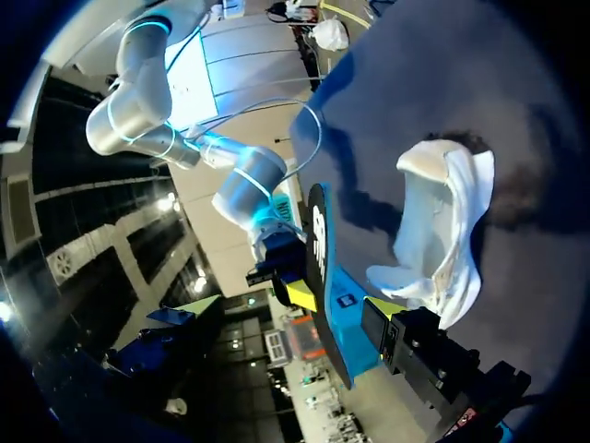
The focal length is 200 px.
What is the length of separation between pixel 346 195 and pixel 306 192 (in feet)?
1.424

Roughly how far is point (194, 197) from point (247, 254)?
3.431 feet

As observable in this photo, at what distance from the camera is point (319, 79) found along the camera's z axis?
5.742 feet

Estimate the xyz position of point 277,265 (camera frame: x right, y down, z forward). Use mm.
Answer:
(-22, 54, 264)

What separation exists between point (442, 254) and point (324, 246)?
20.5 cm

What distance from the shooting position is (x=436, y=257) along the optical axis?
0.753 feet

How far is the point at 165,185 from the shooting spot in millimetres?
5796

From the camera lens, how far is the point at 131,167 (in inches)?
165.46

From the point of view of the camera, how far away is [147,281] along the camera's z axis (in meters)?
4.348

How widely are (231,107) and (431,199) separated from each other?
6.974ft

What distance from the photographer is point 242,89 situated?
166.9cm

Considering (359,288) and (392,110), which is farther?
(359,288)

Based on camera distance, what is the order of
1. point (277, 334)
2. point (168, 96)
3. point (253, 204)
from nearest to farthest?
point (168, 96)
point (253, 204)
point (277, 334)

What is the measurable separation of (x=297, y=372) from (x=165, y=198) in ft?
25.701

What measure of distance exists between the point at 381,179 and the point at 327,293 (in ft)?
0.993

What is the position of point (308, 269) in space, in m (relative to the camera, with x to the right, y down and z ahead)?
(0.015, 0.045, 0.200)

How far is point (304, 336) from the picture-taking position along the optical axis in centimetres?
286.7

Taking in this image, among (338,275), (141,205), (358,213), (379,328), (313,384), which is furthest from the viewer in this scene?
(313,384)

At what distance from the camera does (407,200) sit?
0.197 meters

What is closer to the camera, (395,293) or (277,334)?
(395,293)

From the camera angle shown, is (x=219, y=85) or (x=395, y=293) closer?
(x=395, y=293)

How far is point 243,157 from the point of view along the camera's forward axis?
1.371ft

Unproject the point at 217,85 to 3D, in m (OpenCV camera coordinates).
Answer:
(-0.849, -1.561, 1.625)
